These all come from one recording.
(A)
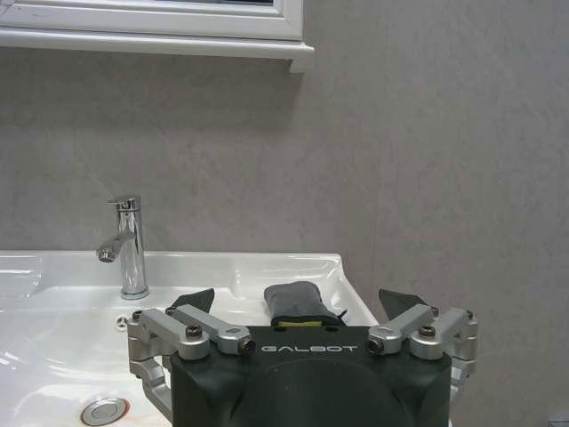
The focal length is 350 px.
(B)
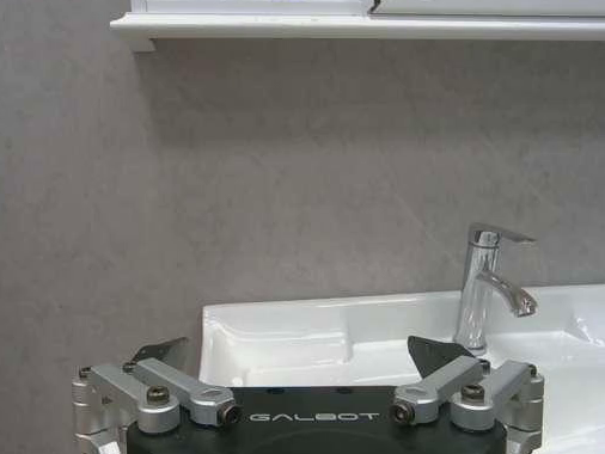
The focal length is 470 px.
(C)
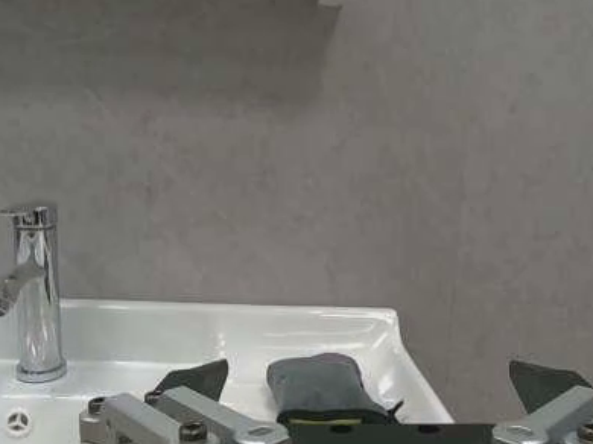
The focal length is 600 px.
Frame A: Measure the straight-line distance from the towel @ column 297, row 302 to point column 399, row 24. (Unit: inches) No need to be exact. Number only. 22
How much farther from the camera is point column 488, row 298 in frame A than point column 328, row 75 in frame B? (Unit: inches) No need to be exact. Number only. 4
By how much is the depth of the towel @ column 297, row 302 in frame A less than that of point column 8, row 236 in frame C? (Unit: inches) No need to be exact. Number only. 7
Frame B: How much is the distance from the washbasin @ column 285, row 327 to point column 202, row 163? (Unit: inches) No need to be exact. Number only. 11
